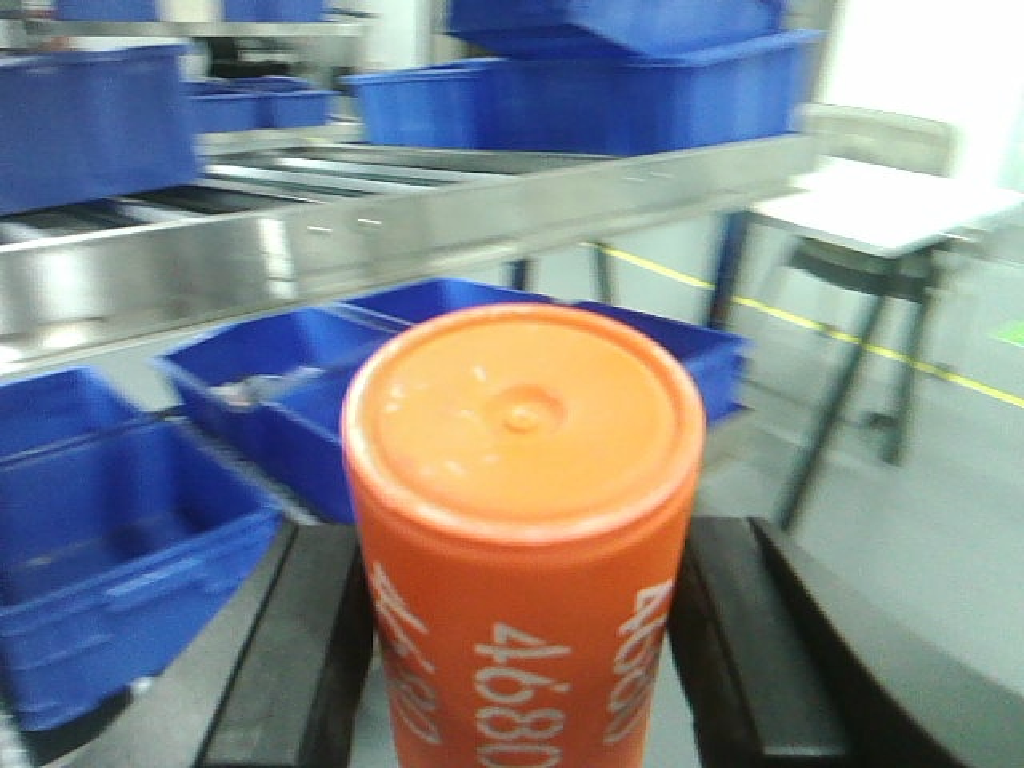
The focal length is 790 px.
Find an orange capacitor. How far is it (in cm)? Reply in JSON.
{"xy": [527, 530], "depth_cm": 8.0}
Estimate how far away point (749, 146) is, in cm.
121.6
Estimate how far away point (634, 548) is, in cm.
8.4
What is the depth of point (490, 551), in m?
0.08
